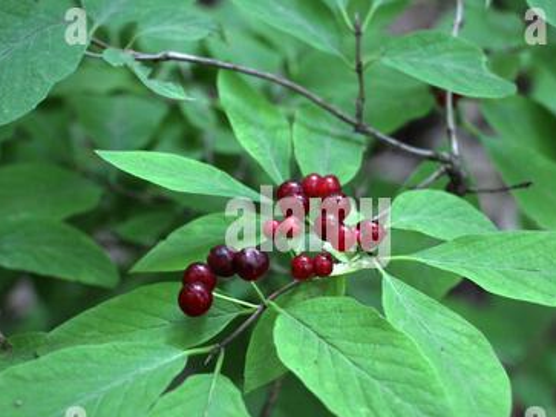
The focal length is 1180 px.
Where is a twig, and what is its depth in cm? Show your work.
Pixel: (293, 89)
Edges: (94, 40), (449, 157)
Size in the image = √((449 - 94)² + (157 - 40)²) = 374 px
Actual size ≈ 9.7 cm
Distance from the camera = focal length × actual size / size in the image = 1180 × 9.7 / 374 = 30.6 cm
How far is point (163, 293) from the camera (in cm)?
27.6
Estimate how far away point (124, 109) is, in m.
0.405
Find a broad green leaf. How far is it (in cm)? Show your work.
Pixel: (143, 321)
Edges: (49, 333), (239, 311)
Size in the image = √((239 - 49)² + (333 - 311)²) = 191 px
Actual size ≈ 4.4 cm
Distance from the camera = focal length × actual size / size in the image = 1180 × 4.4 / 191 = 27.2 cm
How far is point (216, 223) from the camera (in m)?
0.288
